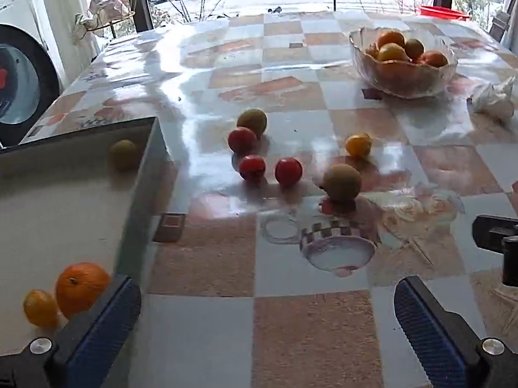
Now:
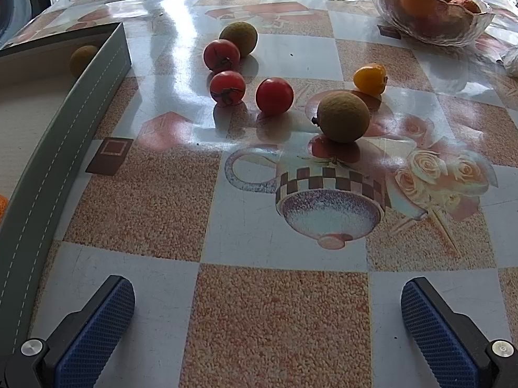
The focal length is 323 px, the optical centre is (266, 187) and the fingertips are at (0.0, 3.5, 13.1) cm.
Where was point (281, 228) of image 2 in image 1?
[306, 267]
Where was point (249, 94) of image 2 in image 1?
[269, 171]
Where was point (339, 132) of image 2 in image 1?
[340, 194]
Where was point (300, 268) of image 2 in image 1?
[323, 292]
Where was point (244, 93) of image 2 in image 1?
[265, 171]
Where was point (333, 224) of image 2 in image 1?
[342, 260]
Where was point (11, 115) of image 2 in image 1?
[66, 196]
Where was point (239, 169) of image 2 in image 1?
[270, 229]
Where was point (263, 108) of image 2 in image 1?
[281, 181]
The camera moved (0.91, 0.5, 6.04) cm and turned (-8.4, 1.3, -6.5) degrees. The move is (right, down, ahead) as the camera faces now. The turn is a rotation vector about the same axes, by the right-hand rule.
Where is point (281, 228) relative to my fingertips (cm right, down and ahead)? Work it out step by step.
In image 1: (306, 267)
Lens distortion: too large to triangulate
Estimated depth: about 13.1 cm
Right of the camera = (x - centre x) * depth / focal length = (281 - 266) * 13.1 / 323 = 0.6 cm
Down from the camera = (y - centre y) * depth / focal length = (228 - 187) * 13.1 / 323 = 1.7 cm
From the fingertips = (right, down, depth) - fingertips = (0.6, 1.7, 13.1) - (0.0, 3.5, 13.1) = (0.6, -1.8, 0.0) cm
Between the fingers? maybe
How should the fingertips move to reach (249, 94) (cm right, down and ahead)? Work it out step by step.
In image 1: (269, 171)
Lens distortion: small
Without the rotation = (269, 171) rotated by (8.4, -1.3, 6.5) degrees = (266, 123)
Shift in y = 123 - 94 = 29 px
Pixels from centre = 123 - 187 = -64 px
Depth = (focal length * move down - pixels from centre * move ahead) / shift = (323 * 0.5 - (-64) * 6.04) / 29 = (161.5 - (-386.56)) / 29 = 548.06 / 29 = 18.9 cm
Right of the camera: about -1.0 cm
Down from the camera: about -5.6 cm
From the fingertips = (right, down, depth) - fingertips = (-1.0, -5.6, 18.9) - (0.0, 3.5, 13.1) = (-1.0, -9.1, 5.8) cm
Between the fingers? no
